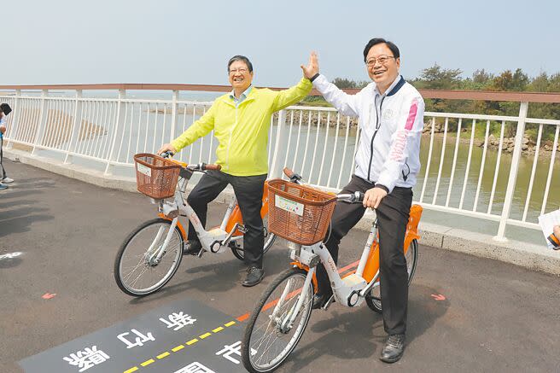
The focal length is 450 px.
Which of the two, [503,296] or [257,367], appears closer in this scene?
[257,367]

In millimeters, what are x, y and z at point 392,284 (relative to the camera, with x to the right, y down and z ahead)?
(745, 651, 2977)

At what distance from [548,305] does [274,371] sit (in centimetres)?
252

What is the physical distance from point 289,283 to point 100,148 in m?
6.62

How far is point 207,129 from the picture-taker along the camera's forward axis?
13.6 ft

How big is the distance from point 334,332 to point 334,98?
1.70 m

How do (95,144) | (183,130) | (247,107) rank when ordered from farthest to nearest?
1. (95,144)
2. (183,130)
3. (247,107)

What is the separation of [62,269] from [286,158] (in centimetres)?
322

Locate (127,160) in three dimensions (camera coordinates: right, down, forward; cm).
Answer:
(-261, -45, 768)

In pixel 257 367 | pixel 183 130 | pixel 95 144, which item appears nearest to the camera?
pixel 257 367

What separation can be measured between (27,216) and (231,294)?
360 cm

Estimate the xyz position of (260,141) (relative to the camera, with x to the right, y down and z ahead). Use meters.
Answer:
(-0.17, -0.40, 3.96)

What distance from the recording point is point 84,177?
26.4 feet

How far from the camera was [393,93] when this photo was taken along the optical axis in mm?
2857

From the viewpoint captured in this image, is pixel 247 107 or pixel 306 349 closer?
pixel 306 349

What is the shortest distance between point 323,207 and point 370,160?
0.77m

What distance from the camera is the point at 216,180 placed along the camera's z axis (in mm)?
4020

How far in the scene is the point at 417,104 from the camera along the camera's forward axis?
9.02ft

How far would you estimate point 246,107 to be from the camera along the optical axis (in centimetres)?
388

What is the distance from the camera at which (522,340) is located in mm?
3240

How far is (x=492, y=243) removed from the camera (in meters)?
4.73

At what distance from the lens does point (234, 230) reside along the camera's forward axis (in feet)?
13.8
